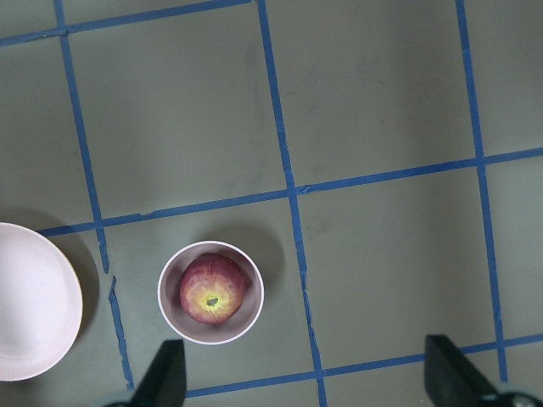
- How wide is the apple from the gripper's point of view? Give it in mm. Reply in plain English.
- A gripper closing on the apple needs an opening of about 73mm.
